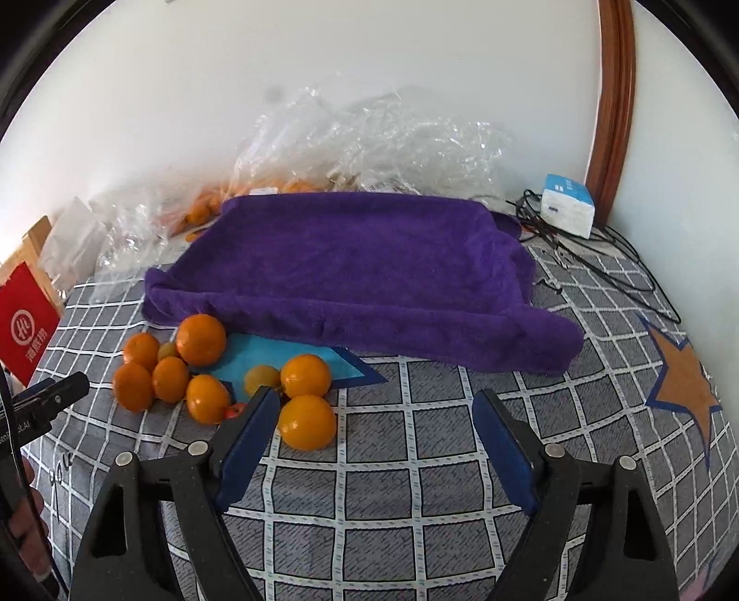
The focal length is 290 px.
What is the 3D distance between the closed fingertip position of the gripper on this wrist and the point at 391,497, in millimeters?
67

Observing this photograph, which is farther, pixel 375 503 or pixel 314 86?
pixel 314 86

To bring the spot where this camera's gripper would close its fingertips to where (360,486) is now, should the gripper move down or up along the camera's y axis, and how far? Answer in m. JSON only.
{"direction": "down", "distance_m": 0.061}

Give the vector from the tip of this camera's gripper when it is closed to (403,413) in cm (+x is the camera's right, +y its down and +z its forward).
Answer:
(1.7, 2.7, 4.7)

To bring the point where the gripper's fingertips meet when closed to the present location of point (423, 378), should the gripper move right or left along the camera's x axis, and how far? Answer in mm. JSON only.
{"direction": "right", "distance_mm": 33}

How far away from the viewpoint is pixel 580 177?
1.434 feet

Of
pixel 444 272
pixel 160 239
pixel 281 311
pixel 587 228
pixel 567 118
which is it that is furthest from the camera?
pixel 567 118

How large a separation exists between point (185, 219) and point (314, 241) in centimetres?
25.7

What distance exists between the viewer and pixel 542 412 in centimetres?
16.6

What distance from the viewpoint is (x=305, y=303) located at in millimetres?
197

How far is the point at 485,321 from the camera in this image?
0.598 ft

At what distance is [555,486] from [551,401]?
146 millimetres

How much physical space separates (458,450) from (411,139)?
394 millimetres

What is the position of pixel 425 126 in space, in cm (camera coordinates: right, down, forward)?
(7.2, -26.8, 33.8)

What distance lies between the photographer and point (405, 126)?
0.354 meters

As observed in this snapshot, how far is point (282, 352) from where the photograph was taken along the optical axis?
0.212m

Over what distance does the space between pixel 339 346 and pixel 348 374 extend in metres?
0.024

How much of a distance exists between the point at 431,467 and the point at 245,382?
0.133 metres

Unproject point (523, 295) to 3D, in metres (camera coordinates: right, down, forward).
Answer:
(0.119, -0.016, 0.207)

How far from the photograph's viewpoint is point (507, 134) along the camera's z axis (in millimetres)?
343

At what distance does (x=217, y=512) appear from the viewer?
4.8 centimetres

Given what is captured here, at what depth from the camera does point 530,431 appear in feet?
0.250

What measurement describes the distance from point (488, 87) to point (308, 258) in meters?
0.424

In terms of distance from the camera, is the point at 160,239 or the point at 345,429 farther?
the point at 160,239

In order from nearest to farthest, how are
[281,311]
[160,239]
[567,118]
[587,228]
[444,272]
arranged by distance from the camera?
1. [281,311]
2. [444,272]
3. [160,239]
4. [587,228]
5. [567,118]

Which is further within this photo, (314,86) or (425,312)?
(314,86)

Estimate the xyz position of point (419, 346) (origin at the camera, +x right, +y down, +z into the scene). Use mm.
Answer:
(32, 22, 200)
